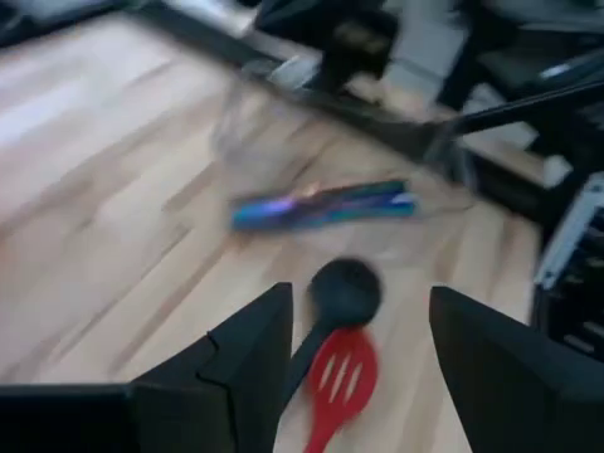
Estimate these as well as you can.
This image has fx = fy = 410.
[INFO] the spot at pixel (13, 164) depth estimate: 45.5 centimeters.
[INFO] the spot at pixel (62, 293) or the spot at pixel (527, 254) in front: The spot at pixel (62, 293).
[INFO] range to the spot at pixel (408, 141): 57.4 centimeters.
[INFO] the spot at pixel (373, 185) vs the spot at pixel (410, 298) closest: The spot at pixel (410, 298).
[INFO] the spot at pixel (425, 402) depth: 37.4 centimeters.
